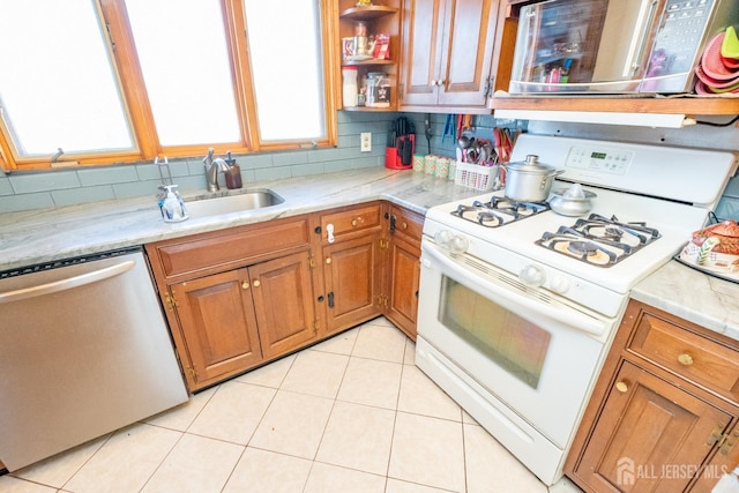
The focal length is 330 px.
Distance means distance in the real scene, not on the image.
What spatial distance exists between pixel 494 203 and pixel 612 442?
0.93 meters

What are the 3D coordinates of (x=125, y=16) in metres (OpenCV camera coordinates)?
(-1.09, -1.03, 1.47)

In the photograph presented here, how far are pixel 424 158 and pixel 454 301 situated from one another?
1.06 metres

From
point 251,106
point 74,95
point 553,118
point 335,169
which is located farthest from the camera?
point 335,169

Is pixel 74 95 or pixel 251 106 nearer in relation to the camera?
pixel 74 95

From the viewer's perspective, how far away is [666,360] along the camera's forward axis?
0.90 m

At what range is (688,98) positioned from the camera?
0.95 meters

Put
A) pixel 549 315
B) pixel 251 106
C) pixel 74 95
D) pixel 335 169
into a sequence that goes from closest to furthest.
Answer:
1. pixel 549 315
2. pixel 74 95
3. pixel 251 106
4. pixel 335 169

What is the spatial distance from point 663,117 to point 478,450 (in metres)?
1.38

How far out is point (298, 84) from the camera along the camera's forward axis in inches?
78.6

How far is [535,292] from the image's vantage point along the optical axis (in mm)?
1048

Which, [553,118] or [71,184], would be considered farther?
[71,184]

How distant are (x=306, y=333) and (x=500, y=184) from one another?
132 cm

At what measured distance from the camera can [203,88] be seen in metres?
1.74

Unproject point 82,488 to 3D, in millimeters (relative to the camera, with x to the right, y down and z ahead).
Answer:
(-1094, 924, 1255)

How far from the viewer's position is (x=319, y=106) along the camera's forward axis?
6.91ft

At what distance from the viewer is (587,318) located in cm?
94

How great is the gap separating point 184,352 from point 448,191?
1.50 metres

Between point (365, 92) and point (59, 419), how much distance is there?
84.7 inches

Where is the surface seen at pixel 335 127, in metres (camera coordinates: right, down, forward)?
(-0.22, -0.77, 2.14)

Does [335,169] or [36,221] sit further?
[335,169]

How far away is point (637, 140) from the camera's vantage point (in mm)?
1290

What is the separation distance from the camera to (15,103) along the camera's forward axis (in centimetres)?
139
